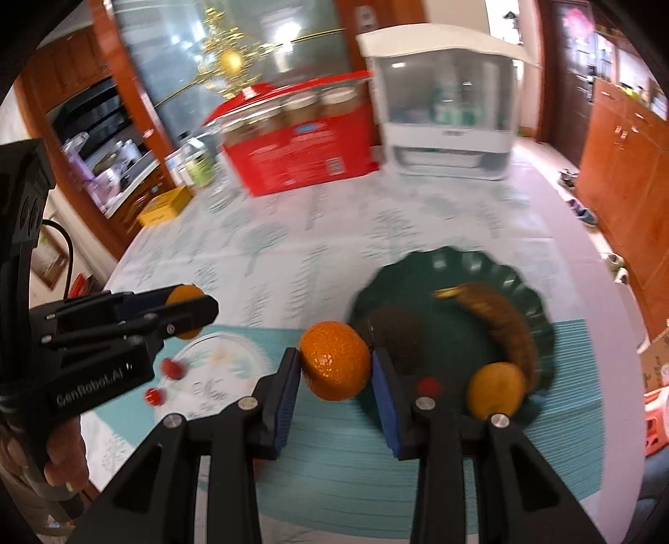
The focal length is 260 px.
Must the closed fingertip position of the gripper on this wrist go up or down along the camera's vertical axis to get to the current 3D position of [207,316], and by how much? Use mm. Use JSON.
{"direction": "up", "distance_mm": 19}

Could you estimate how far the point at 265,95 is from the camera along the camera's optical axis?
35.3cm

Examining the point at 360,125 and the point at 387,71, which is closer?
the point at 387,71

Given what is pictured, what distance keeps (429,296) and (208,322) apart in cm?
23.5

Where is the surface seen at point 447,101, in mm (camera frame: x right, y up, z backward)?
(191, 319, -320)

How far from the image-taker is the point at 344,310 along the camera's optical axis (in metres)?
0.31

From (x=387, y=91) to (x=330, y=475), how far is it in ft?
1.76

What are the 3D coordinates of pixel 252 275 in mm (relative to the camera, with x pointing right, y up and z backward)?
(-130, 20, -386)

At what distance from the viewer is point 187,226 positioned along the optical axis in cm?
54.7

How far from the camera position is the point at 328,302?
1.064 feet

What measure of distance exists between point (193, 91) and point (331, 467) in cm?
87.5

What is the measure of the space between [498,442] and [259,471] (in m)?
0.25

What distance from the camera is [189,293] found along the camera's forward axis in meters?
0.15

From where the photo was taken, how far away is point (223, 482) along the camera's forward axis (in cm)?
4.5

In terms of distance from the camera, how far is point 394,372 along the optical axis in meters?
0.10

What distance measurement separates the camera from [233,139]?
0.40 m

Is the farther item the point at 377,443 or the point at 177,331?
the point at 377,443

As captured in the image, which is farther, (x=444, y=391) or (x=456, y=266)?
(x=456, y=266)

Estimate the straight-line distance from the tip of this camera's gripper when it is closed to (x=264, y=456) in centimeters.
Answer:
7.0

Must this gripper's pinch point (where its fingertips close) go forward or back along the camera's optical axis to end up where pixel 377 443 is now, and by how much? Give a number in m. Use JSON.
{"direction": "forward", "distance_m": 0.084}

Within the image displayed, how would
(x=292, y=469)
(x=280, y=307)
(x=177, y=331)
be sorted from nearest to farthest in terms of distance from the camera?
(x=177, y=331) < (x=292, y=469) < (x=280, y=307)

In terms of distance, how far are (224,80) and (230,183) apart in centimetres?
30.5

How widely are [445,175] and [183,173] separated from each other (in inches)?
27.18

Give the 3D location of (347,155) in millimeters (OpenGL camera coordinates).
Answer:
(23, 253, -445)

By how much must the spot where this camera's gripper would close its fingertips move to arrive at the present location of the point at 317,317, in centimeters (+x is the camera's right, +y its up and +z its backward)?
(-2.4, -0.1, -18.5)

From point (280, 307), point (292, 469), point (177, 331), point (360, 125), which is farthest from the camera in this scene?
point (360, 125)

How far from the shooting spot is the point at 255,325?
0.33 m
